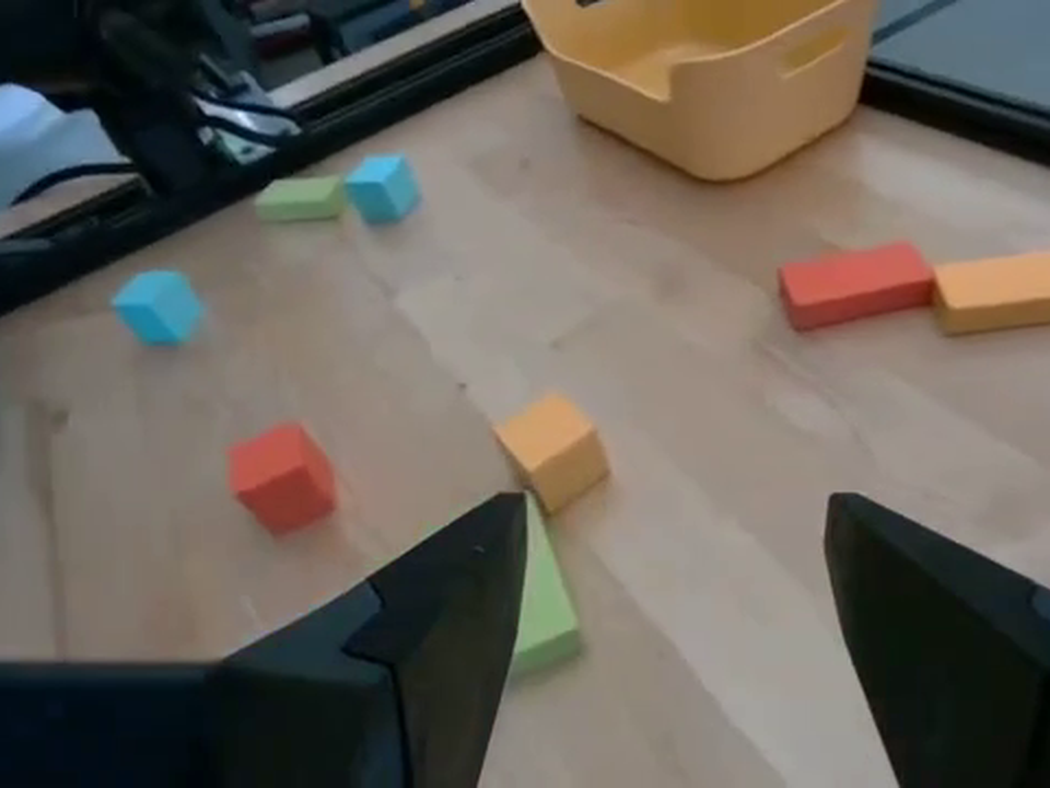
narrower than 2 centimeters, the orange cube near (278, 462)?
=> no
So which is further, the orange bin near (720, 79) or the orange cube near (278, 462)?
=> orange bin
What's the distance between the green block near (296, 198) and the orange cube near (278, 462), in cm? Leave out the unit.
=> 25.4
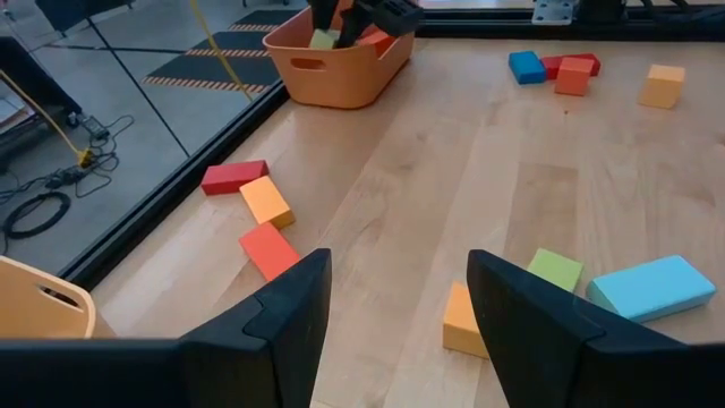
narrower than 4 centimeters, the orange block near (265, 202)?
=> yes
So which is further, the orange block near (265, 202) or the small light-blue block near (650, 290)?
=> orange block
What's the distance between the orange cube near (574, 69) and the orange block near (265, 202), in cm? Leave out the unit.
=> 34.6
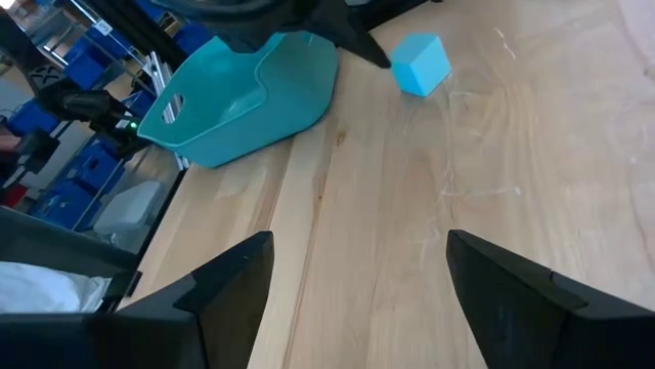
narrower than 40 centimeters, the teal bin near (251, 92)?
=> yes
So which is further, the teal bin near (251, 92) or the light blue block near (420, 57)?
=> teal bin
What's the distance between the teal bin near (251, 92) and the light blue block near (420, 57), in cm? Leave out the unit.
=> 26.1
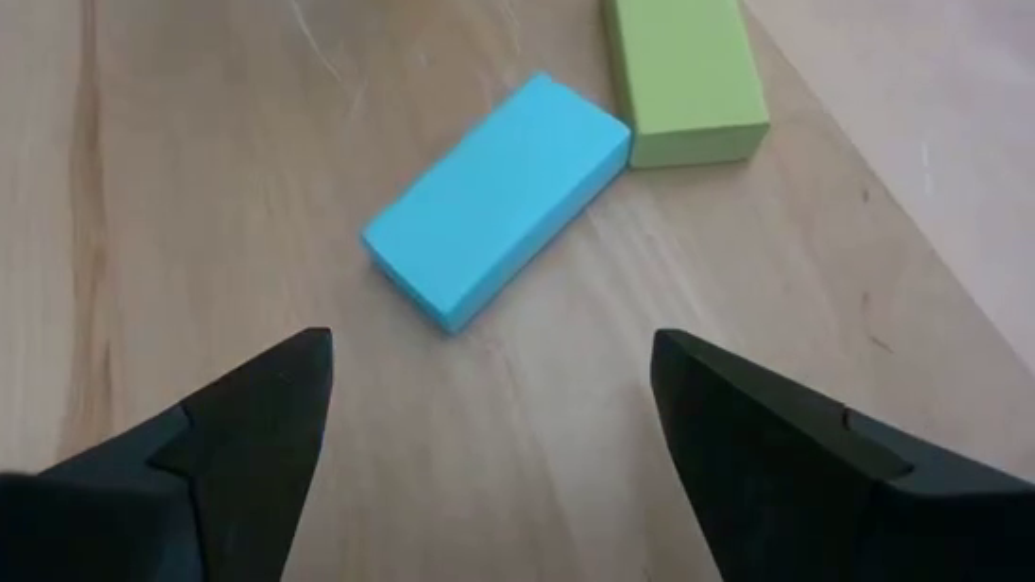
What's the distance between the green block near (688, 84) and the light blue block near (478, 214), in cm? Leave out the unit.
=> 5.8
